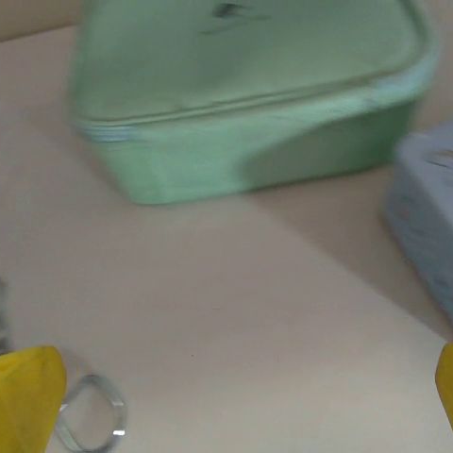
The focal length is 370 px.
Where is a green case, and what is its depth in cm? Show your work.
Pixel: (243, 104)
Opposite edges: (69, 102), (417, 102)
Size in pixels = 417 − 69 = 348 px
True size ≈ 23.7 cm
Distance = focal length × true size / size in pixels = 370 × 23.7 / 348 = 25.2 cm
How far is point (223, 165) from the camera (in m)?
0.273
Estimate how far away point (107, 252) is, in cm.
29.5
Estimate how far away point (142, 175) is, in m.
0.277
